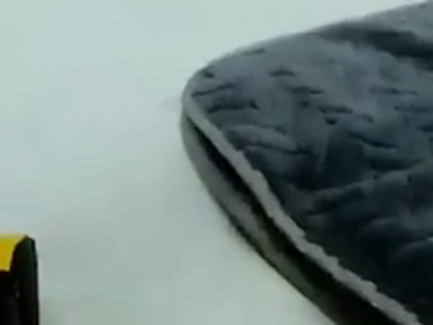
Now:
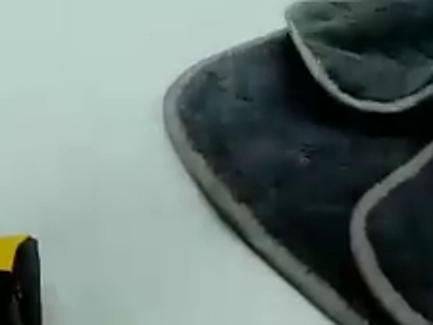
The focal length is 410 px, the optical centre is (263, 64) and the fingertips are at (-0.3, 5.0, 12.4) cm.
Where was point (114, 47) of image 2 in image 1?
[128, 56]
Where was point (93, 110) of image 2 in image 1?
[105, 118]
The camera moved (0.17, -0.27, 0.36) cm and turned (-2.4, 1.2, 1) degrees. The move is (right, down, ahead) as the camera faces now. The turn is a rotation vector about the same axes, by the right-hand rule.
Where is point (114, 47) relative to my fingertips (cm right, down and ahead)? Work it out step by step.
Same point in image 1: (128, 56)
Lens distortion: small
Corrected for the turn = (128, 56) rotated by (2.4, -1.2, -1) degrees = (118, 41)
Shift in y = 41 - 47 = -6 px, too small to triangulate
Estimated depth ≈ 24.4 cm
Right of the camera ≈ -9.3 cm
Down from the camera ≈ -1.1 cm
Offset = (right, down, depth) - fingertips = (-9.3, -1.1, 24.4) - (-0.3, 5.0, 12.4) = (-9.0, -6.1, 12.0) cm
Between the fingers? no
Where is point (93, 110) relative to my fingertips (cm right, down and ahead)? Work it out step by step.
Same point in image 1: (105, 118)
Lens distortion: too large to triangulate
Estimated depth ≈ 19.7 cm
Right of the camera ≈ -8.8 cm
Down from the camera ≈ 2.4 cm
Offset = (right, down, depth) - fingertips = (-8.8, 2.4, 19.7) - (-0.3, 5.0, 12.4) = (-8.5, -2.6, 7.3) cm
Between the fingers? no
